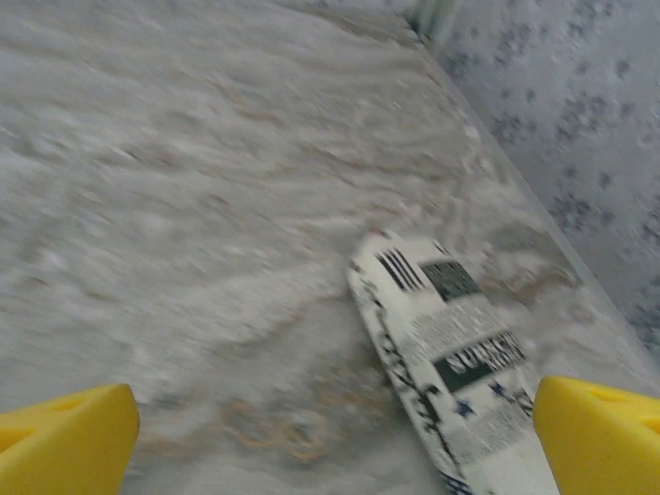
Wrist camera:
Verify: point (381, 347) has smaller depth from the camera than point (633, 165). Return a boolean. True
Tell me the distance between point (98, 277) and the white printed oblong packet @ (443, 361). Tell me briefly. Roughly 16.7 cm.
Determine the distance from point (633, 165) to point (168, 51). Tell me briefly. Approximately 37.9 cm.
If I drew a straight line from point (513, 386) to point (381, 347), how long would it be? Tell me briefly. Straight line: 5.9 cm.
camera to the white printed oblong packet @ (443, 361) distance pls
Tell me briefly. About 16.9 cm from the camera.
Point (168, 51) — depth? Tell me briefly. Depth: 32.0 cm.
